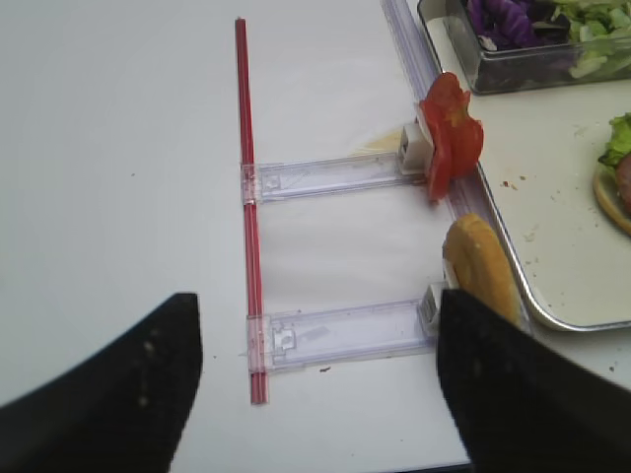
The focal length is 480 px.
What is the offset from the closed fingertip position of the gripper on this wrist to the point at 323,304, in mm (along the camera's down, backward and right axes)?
(37, -224, 4)

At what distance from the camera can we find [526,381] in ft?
0.248

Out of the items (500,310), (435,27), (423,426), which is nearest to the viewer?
(500,310)

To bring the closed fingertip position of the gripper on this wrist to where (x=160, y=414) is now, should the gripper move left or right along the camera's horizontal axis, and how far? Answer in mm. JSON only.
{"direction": "left", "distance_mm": 31}

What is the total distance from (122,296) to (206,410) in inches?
4.22

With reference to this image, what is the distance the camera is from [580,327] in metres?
0.308

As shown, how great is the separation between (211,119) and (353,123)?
131mm

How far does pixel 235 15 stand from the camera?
1.751 feet

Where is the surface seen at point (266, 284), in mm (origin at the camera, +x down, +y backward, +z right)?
(52, -355, -37)

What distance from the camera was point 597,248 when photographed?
1.172ft

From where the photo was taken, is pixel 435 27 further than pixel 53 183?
Yes

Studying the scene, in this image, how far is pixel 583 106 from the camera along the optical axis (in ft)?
1.424

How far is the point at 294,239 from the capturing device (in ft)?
1.230

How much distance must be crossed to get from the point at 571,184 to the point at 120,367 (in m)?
0.391

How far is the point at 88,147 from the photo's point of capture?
43.7 centimetres

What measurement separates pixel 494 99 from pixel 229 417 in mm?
348

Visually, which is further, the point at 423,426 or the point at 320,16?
the point at 320,16

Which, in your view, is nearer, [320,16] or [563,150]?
[563,150]

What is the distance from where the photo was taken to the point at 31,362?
0.333 metres

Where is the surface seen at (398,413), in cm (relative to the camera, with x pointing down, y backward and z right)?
(12.5, -30.4, 5.1)

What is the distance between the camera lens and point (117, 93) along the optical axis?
474 millimetres

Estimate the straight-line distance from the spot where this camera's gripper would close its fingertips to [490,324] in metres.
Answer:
0.042

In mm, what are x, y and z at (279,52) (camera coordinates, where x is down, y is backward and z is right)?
(-165, -497, -38)

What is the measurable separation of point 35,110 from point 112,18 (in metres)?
0.147

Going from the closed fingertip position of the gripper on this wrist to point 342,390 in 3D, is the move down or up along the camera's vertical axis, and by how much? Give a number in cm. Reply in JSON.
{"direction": "down", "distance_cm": 8.6}

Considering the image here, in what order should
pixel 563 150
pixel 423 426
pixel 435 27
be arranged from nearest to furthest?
pixel 423 426
pixel 563 150
pixel 435 27

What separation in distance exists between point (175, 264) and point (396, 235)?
0.170 metres
